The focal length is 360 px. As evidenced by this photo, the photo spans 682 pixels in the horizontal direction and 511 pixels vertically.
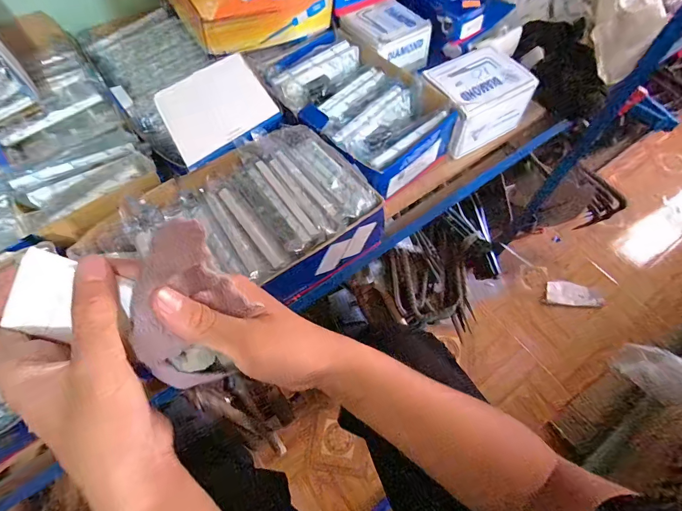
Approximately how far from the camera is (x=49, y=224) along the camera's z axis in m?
0.378

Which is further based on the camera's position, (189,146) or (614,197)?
(614,197)

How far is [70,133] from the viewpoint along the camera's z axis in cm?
47.6

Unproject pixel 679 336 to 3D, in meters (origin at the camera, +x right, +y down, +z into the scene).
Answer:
(0.957, 0.229, 1.018)

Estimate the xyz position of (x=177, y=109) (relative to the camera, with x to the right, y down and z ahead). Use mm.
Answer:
(-177, -159, 390)

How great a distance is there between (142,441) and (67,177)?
307 mm

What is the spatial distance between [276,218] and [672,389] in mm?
979

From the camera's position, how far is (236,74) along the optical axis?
412mm

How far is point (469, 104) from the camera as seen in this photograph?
1.399 ft

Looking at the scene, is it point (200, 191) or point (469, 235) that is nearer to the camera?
point (200, 191)

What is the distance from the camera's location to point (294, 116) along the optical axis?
43.0 centimetres

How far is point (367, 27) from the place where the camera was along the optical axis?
19.09 inches

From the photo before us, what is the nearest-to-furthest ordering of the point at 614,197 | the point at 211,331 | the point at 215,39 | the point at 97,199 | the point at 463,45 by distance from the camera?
1. the point at 211,331
2. the point at 97,199
3. the point at 215,39
4. the point at 463,45
5. the point at 614,197

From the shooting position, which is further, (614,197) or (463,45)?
(614,197)

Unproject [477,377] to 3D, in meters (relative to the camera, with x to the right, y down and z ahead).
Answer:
(0.401, 0.360, 1.059)

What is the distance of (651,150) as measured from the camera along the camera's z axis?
4.971 feet

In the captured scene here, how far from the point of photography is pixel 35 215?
37.1 centimetres

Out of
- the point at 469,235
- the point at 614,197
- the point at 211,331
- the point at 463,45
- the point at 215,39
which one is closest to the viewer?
the point at 211,331

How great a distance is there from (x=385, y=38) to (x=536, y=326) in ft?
3.299

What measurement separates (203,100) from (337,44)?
20.2cm

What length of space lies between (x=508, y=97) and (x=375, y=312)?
648 mm

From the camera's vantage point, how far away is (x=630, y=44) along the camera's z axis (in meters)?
0.504

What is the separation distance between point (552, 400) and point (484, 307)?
1.021 ft
